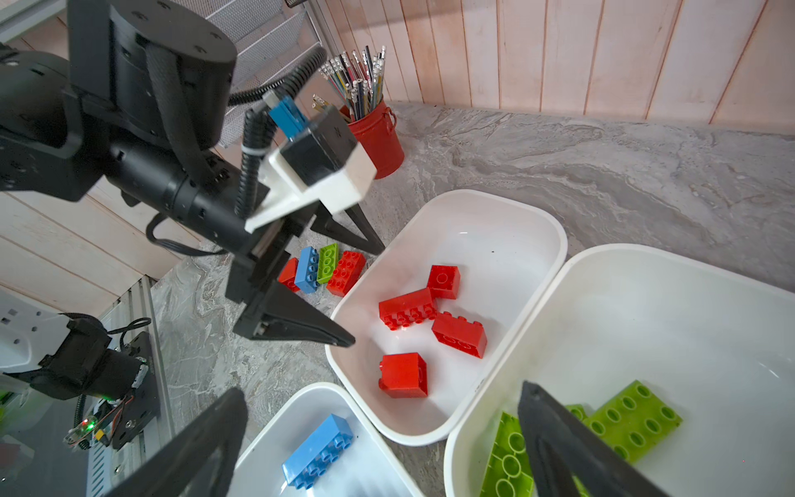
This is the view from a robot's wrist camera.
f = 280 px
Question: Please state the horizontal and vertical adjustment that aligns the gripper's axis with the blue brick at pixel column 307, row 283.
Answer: left by 4.1 in and down by 6.0 in

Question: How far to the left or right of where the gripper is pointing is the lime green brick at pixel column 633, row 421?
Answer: right by 7.4 in

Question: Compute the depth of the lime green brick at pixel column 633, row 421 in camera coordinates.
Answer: 8.0 in

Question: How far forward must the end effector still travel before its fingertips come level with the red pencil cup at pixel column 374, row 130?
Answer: 17.5 in

